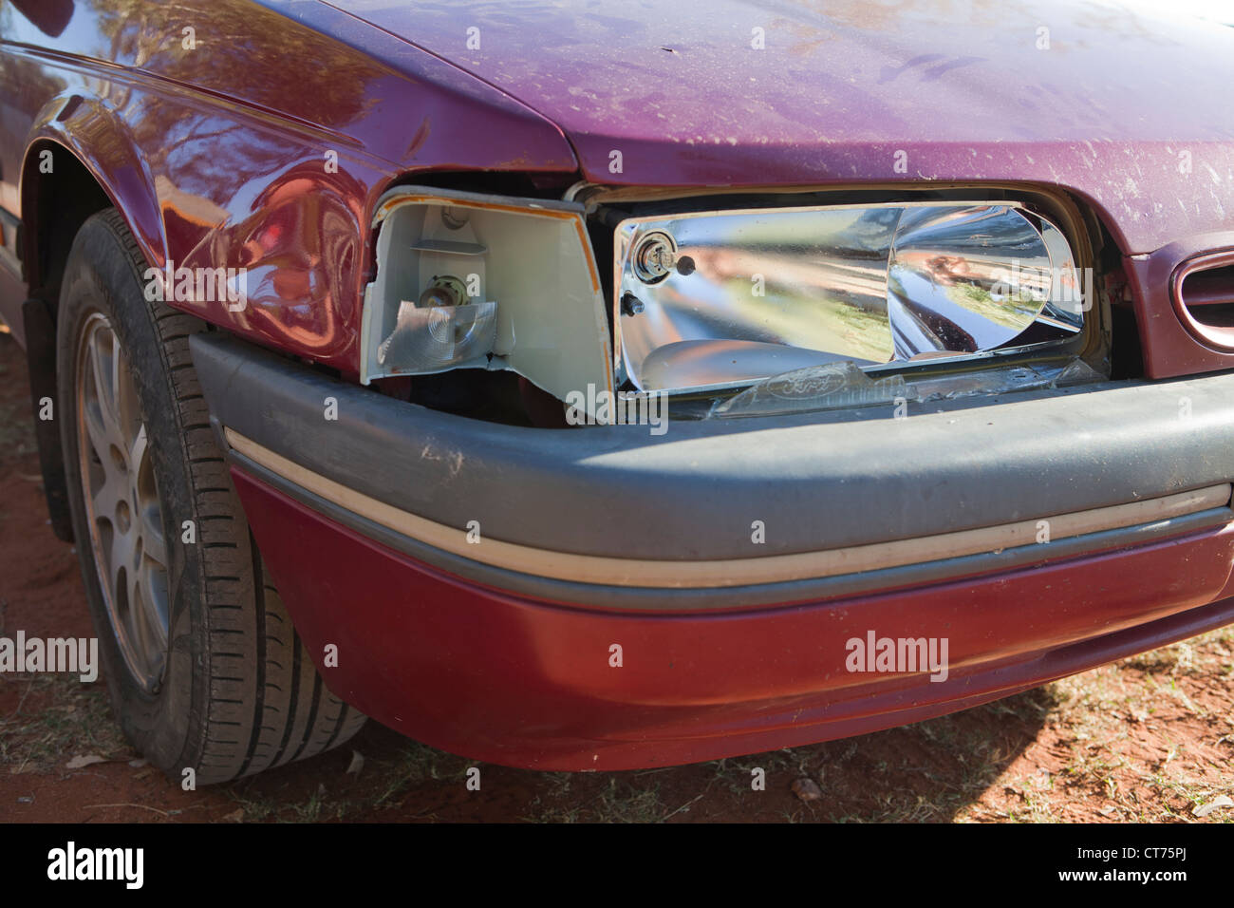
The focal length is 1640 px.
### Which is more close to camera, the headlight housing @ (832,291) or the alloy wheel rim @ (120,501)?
headlight housing

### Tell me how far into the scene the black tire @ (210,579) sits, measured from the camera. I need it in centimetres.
157.2

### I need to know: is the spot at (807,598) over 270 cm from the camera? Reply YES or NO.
NO.

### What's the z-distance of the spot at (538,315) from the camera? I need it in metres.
1.369

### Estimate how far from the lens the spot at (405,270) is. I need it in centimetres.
136.8

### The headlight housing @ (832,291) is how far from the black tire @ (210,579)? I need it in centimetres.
64.9

